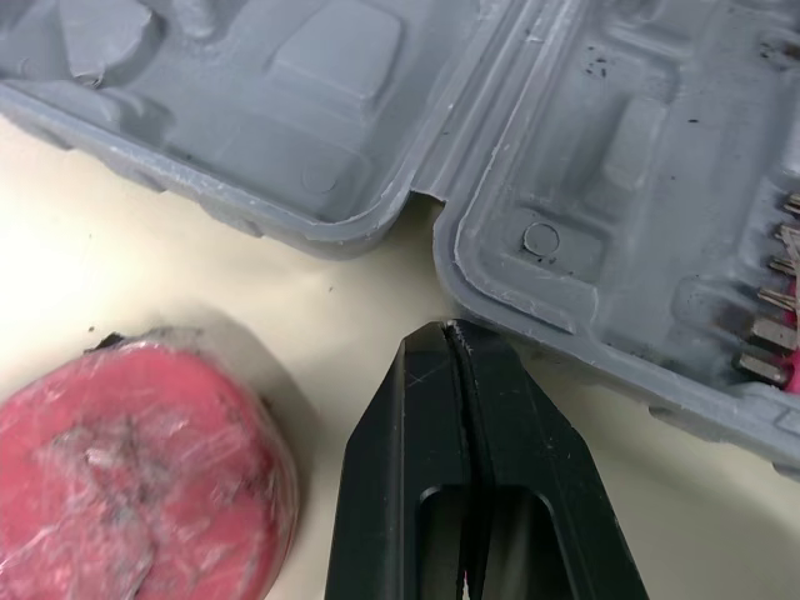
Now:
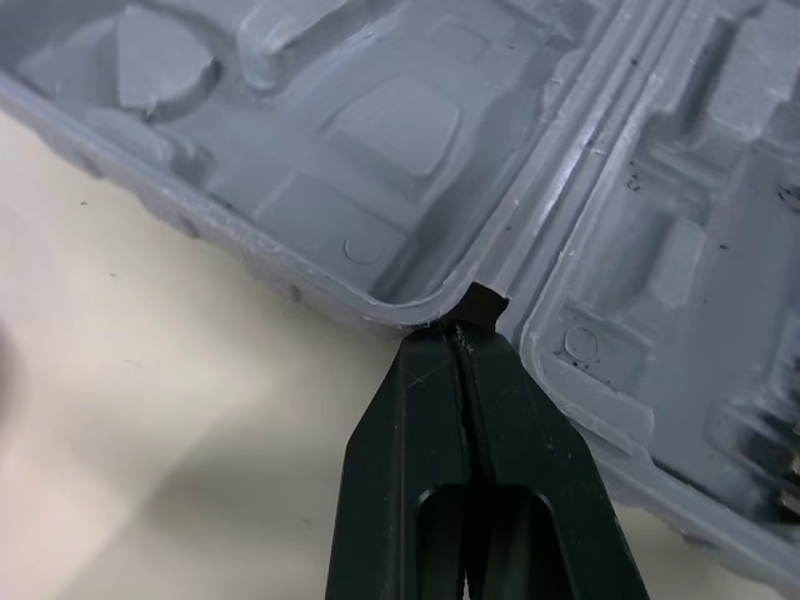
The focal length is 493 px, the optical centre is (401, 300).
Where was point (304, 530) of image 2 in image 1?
out of view
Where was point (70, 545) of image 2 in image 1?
out of view
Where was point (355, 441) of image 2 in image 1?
on the gripper
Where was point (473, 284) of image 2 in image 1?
moved
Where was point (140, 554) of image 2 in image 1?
out of view
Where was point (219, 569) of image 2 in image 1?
out of view
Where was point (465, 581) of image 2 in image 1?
on the gripper
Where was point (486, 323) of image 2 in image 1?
moved
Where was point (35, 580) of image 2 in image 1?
out of view
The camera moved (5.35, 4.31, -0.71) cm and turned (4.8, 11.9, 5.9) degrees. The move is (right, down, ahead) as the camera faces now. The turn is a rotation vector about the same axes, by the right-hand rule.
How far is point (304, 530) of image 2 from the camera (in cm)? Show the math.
Match in image 1: out of view, so can't triangulate
Depth by eye ≈ 9.5 cm
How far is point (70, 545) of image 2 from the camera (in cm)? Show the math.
Match in image 1: out of view, so can't triangulate
Depth by eye ≈ 8.7 cm
